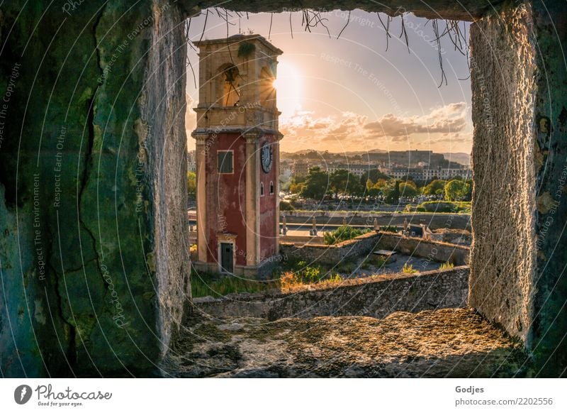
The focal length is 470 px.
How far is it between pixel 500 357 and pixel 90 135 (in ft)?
6.52

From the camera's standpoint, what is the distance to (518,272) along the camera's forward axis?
82.4 inches

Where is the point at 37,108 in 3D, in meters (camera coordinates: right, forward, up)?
(-1.01, 1.92, 0.40)

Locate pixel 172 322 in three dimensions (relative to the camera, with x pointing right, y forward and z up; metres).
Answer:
(-0.50, 2.14, -0.53)

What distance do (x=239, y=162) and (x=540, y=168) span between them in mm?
15022

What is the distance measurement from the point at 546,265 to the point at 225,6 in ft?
6.07

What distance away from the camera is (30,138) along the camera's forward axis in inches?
75.2

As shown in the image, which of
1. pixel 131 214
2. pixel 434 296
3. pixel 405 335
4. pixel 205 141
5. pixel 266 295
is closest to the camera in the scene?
pixel 131 214

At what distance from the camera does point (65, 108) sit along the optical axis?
192cm

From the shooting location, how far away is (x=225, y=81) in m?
16.3

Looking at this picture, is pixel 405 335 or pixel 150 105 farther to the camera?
pixel 405 335

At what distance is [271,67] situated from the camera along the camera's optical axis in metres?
17.0

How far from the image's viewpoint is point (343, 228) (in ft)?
79.4

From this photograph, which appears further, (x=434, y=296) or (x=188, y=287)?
(x=434, y=296)

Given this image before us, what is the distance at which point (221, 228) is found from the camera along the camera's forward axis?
17.4 m

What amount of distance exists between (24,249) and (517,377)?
2.15 m

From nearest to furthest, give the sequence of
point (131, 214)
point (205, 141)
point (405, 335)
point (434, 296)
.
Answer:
point (131, 214) → point (405, 335) → point (434, 296) → point (205, 141)

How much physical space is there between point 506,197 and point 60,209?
1985 mm

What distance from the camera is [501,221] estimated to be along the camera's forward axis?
2266 millimetres

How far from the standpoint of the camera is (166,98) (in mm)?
2113

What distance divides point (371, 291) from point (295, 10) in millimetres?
7229

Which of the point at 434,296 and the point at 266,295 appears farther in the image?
the point at 434,296

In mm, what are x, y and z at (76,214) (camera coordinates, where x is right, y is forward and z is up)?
(-841, 1907, -33)
